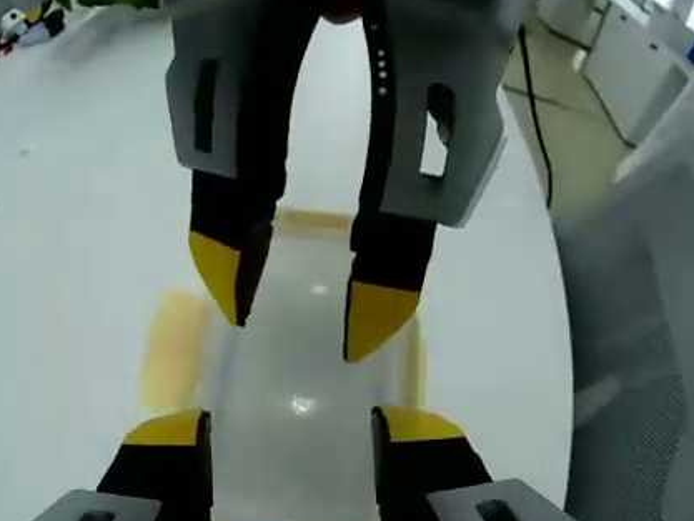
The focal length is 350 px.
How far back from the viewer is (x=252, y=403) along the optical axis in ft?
0.689

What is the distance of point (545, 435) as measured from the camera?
219 mm

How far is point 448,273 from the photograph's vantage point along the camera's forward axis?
0.892ft

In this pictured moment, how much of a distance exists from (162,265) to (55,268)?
0.356 feet

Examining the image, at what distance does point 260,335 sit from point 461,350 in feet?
0.475

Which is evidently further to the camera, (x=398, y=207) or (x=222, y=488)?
(x=222, y=488)

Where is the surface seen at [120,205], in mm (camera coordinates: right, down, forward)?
(-199, -48, 264)

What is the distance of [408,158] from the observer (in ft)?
0.267

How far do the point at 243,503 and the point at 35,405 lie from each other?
0.583 ft

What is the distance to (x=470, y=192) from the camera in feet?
0.274

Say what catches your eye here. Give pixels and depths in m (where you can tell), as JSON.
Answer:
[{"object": "yellow latch", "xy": [172, 355], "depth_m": 0.215}, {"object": "clear plastic food container", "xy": [302, 398]}, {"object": "grey mesh chair", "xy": [658, 348]}, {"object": "white table", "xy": [17, 280], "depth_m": 0.215}]

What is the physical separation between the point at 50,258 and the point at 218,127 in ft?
0.886

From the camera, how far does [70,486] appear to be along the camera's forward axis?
0.154 metres

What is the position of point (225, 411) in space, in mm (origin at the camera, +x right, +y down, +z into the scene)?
(-76, 99, 205)

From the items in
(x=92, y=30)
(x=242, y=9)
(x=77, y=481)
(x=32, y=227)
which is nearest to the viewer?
(x=242, y=9)

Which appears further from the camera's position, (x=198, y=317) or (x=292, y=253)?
(x=292, y=253)

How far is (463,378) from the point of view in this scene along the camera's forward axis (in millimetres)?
235

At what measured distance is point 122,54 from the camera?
384 millimetres
